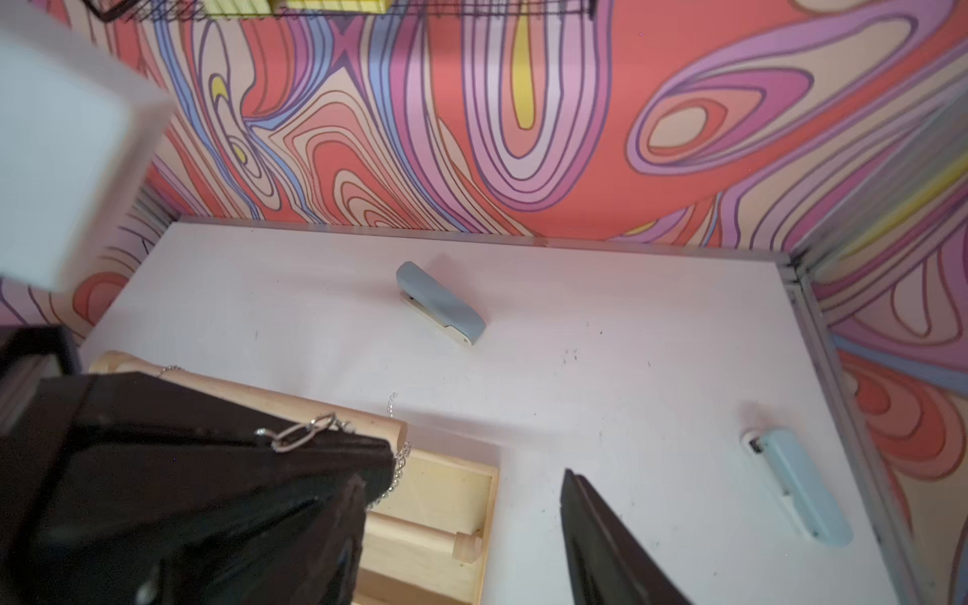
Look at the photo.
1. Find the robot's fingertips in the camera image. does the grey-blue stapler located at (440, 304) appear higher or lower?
higher
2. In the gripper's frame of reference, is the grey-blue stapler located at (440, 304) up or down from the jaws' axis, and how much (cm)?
down: 13.1 centimeters
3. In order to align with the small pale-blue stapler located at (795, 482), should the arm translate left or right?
right
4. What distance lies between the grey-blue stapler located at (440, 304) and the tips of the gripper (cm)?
39.4 centimeters
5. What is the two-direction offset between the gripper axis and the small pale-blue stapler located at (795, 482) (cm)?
right: 33.6 centimeters, down: 22.3 centimeters
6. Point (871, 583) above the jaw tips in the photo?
no
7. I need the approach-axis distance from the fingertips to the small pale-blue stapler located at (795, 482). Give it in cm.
17.5 centimeters
